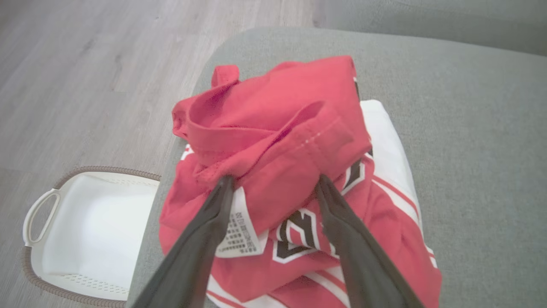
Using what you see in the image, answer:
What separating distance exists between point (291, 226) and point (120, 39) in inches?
44.70

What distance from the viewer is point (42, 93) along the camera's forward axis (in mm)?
754

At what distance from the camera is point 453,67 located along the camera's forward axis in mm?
239

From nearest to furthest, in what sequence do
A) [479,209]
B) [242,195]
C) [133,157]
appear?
[242,195] < [479,209] < [133,157]

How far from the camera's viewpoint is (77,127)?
0.69 m

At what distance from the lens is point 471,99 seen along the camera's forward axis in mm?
216

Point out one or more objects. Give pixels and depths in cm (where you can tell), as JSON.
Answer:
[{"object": "garment", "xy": [273, 111], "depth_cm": 10.8}, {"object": "white basket", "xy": [86, 231]}]

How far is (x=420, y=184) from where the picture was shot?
0.18m

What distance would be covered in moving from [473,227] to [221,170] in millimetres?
206

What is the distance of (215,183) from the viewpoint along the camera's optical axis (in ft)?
0.35

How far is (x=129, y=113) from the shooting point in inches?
27.70

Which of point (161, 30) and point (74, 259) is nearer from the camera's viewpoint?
point (74, 259)

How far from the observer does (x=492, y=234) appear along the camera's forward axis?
0.529 feet

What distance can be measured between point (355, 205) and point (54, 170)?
2.933 ft

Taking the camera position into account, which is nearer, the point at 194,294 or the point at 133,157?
the point at 194,294

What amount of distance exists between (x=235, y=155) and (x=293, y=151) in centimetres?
2.9

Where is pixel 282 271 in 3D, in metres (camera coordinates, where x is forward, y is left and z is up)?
(0.109, -0.005, -0.057)

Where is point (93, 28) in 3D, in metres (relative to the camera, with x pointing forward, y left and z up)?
(0.887, 0.808, 0.609)
